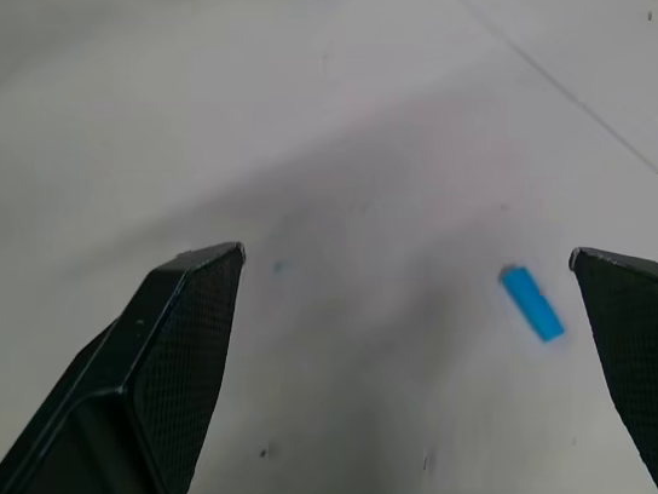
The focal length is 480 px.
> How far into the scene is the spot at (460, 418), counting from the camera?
Depth: 0.171 metres.
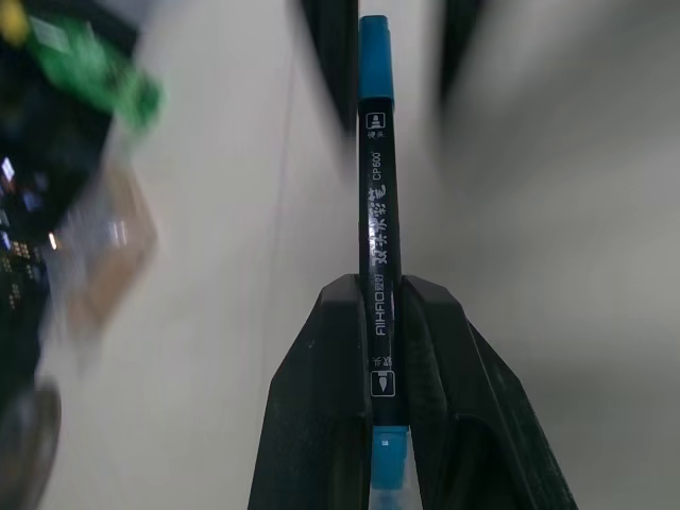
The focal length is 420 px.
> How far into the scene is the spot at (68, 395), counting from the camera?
Depth: 0.387 metres.
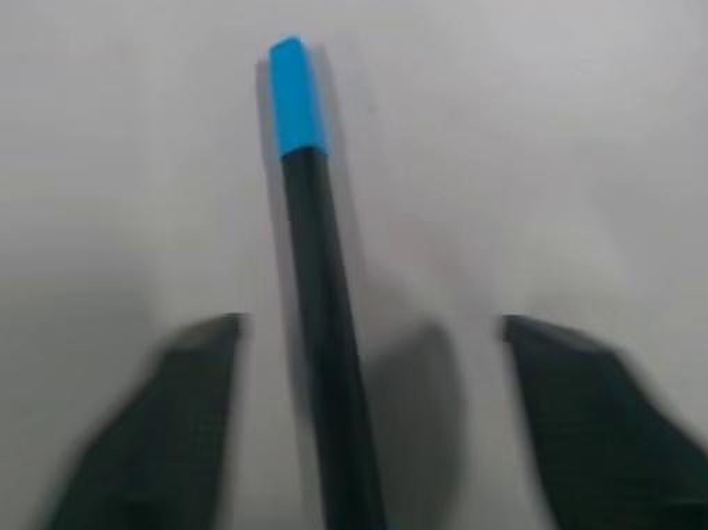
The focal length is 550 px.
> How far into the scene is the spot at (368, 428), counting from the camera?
Depth: 0.104 metres.
